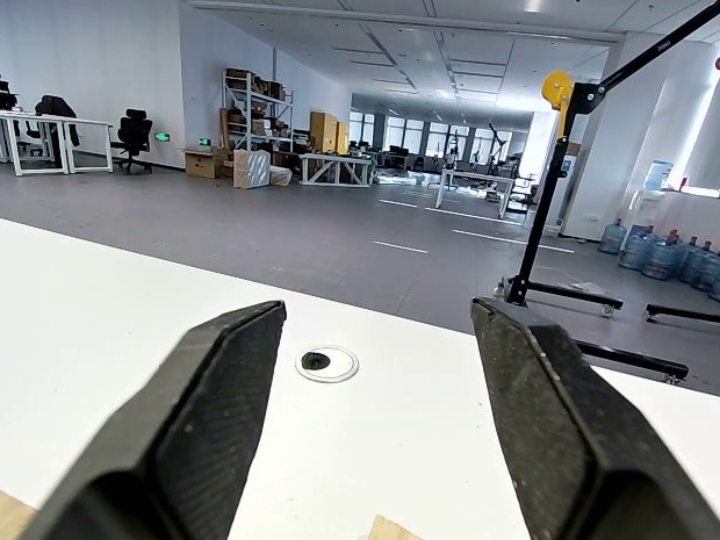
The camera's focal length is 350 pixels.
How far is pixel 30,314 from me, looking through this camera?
roughly 14.1 in
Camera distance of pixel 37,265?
roughly 18.5 in
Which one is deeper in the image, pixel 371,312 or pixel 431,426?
pixel 371,312
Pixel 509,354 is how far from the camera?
roughly 2.9 in
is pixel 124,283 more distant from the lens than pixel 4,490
yes
